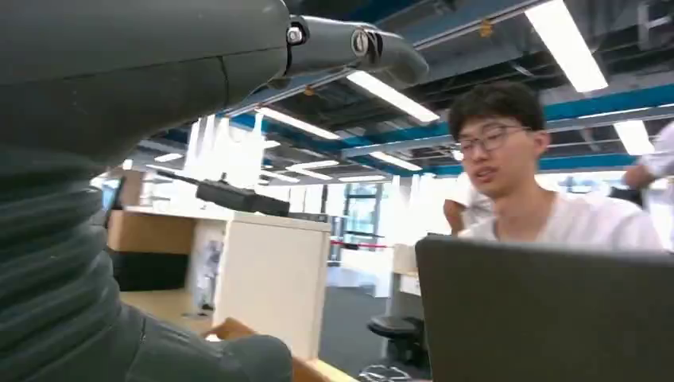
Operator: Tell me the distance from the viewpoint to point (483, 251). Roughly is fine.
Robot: Roughly 127 mm from the viewpoint.
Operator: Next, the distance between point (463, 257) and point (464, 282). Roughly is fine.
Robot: They're about 10 mm apart.
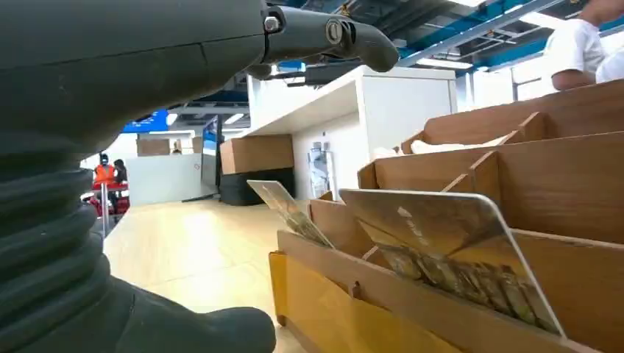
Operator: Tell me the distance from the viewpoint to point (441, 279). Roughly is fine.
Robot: Roughly 93 mm from the viewpoint.
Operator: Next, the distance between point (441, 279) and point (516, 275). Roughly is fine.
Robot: They're about 28 mm apart.
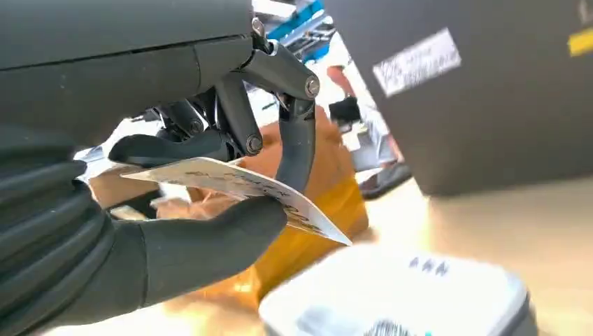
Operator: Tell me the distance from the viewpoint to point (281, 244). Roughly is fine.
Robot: Roughly 223 mm from the viewpoint.
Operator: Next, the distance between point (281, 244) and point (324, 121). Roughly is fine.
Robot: They're about 125 mm apart.
